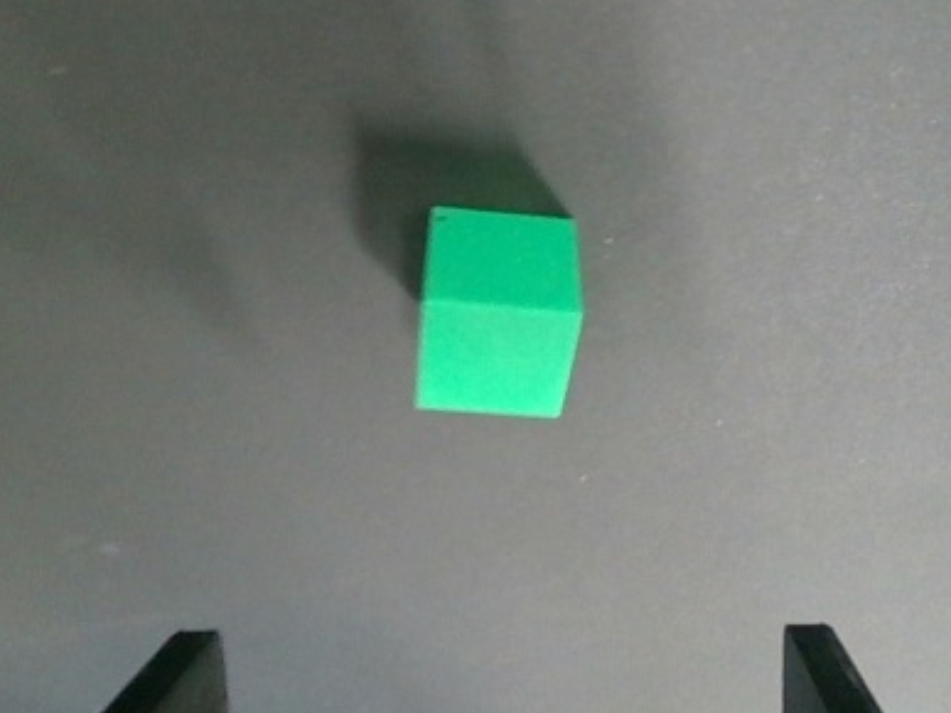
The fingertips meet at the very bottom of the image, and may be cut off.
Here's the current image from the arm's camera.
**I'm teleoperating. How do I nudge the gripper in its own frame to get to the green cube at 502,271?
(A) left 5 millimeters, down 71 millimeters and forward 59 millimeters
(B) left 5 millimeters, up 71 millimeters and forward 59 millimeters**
B

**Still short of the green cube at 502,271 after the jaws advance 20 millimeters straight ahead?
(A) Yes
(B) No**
A

